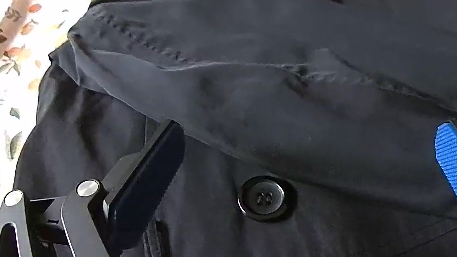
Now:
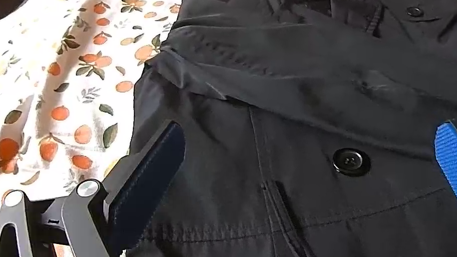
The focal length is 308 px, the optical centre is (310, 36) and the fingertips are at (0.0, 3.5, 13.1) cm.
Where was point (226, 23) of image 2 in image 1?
out of view
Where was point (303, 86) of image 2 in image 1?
[207, 78]
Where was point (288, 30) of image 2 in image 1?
out of view
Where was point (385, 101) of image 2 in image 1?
[321, 101]
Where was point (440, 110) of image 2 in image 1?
[407, 115]
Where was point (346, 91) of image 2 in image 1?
[264, 86]
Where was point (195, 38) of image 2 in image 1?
[102, 20]
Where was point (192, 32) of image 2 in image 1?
[102, 12]
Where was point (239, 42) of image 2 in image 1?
[153, 19]
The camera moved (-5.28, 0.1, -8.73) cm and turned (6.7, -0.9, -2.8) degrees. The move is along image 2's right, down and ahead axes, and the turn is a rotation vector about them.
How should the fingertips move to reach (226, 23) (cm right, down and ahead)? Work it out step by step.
Same point in image 1: out of view, so can't triangulate
Estimated depth ≈ 36.1 cm
Right of the camera ≈ -10.2 cm
Down from the camera ≈ -1.6 cm
Offset = (right, down, depth) - fingertips = (-10.2, -1.6, 36.1) - (0.0, 3.5, 13.1) = (-10.2, -5.1, 23.0) cm
Between the fingers? no
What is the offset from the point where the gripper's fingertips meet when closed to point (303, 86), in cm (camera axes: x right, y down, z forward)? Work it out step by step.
Same point in image 1: (207, 78)
Lens distortion: small
Corrected for the turn = (207, 78) rotated by (-6.7, 0.9, 2.8) degrees = (207, 110)
Parallax in x = 207 - 303 = -96 px
Pixels from centre = 207 - 310 = -103 px
Depth = (focal length · move right - pixels from centre · move ahead) / parallax = (308 · (-5.28) - (-103) · (-8.73)) / (-96) = (-1626.24 - 899.19) / (-96) = -2525.43 / (-96) = 26.3 cm
Right of the camera = (x - centre x) · depth / focal length = (303 - 310) · 26.3 / 308 = -0.6 cm
Down from the camera = (y - centre y) · depth / focal length = (86 - 36) · 26.3 / 308 = 4.3 cm
Offset = (right, down, depth) - fingertips = (-0.6, 4.3, 26.3) - (0.0, 3.5, 13.1) = (-0.6, 0.8, 13.2) cm
Between the fingers? no
